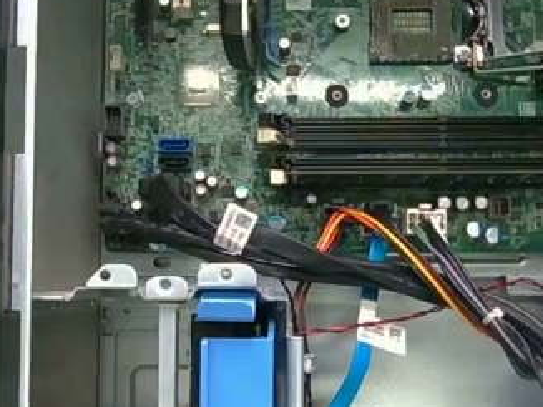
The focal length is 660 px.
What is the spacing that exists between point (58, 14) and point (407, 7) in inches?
7.29

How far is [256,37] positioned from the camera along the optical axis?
311 mm

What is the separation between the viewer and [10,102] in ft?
0.615

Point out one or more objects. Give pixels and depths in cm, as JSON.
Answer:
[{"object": "motherboard", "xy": [384, 44], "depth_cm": 34.4}]

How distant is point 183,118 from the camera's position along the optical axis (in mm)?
342

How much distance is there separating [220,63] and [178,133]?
0.042 m

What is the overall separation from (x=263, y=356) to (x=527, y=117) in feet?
0.690

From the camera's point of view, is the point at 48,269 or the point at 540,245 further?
the point at 540,245

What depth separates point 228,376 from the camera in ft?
0.618

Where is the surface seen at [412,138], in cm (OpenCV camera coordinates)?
(6.9, -3.1, 33.0)

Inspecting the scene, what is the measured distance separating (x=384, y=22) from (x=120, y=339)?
0.214 metres

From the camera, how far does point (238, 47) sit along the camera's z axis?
0.958 feet

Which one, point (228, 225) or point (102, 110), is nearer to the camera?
point (228, 225)

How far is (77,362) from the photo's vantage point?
30.2cm

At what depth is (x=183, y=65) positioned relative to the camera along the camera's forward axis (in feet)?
1.133

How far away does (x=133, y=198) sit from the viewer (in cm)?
33.6

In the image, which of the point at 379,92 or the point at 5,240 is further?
the point at 379,92

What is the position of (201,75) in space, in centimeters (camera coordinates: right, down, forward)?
(-3.6, -6.6, 34.5)
